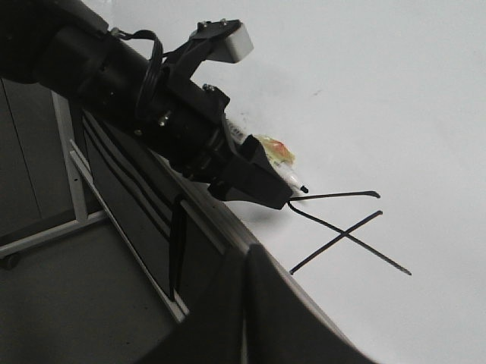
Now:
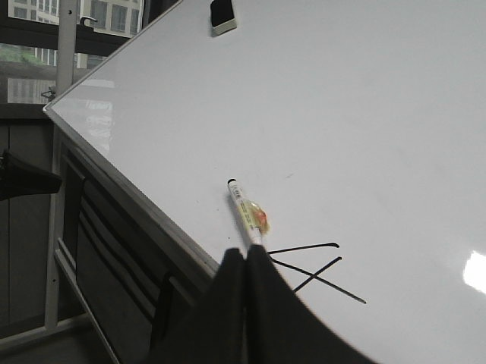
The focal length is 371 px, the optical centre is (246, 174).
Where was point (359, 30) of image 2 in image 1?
out of view
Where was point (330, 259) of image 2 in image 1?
[367, 213]
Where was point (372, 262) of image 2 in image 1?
[424, 221]
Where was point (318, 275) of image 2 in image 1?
[351, 233]
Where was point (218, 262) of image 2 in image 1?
[229, 207]
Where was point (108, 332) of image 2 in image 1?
[130, 238]
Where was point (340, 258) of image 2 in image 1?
[380, 212]
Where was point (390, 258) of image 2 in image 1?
[450, 218]
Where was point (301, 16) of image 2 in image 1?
out of view
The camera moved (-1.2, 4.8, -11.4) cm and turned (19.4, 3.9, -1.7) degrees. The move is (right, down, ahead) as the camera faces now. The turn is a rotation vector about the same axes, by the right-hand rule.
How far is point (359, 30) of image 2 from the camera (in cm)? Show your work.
In image 1: out of view, so can't triangulate
Estimated depth ≈ 63.0 cm
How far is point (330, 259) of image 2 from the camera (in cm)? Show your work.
In image 1: (367, 213)
Lens distortion: small
Corrected for the turn = (367, 213) rotated by (-19.4, -3.9, 1.7) degrees = (347, 352)
Parallax in y = 352 - 259 = 93 px
Pixels from centre = 352 - 174 = 178 px
Depth = (focal length × move down - pixels from centre × move ahead) / parallax = (371 × 4.8 - 178 × (-11.4)) / 93 = (1780.8 - (-2029.2)) / 93 = 3810 / 93 = 41.0 cm
